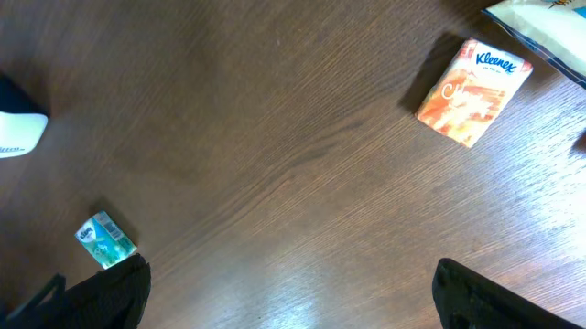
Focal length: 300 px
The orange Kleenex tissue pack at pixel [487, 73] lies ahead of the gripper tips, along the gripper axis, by 170 millimetres.
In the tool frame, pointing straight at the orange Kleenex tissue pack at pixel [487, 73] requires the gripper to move up.
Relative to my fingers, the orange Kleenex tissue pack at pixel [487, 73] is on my right.
